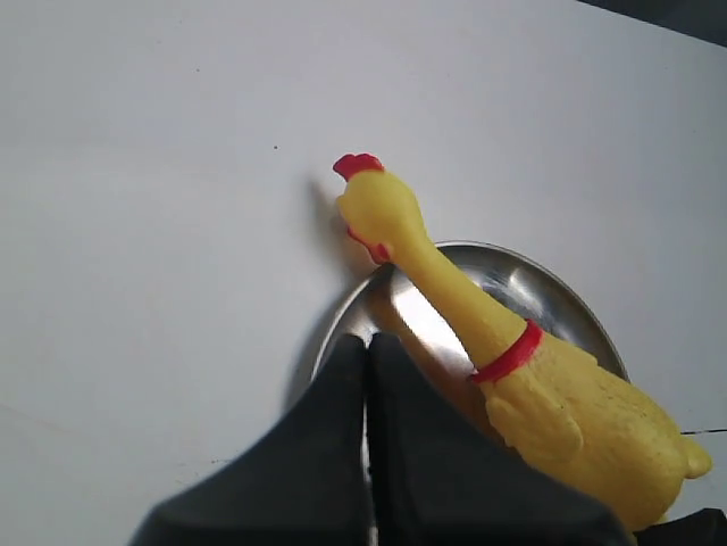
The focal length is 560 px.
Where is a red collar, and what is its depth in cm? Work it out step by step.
Pixel: (516, 357)
Endpoints: (486, 381), (540, 328)
Span in pixels = √((540 − 486)² + (381 − 328)²) = 76 px
Physical span ≈ 3.7 cm
Depth = focal length × physical span ÷ span in pixels = 560 × 3.7 ÷ 76 = 27.3 cm
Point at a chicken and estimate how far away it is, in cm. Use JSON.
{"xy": [579, 423], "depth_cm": 25.2}
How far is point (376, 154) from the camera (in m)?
0.412
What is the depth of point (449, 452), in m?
0.072
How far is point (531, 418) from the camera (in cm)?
25.9
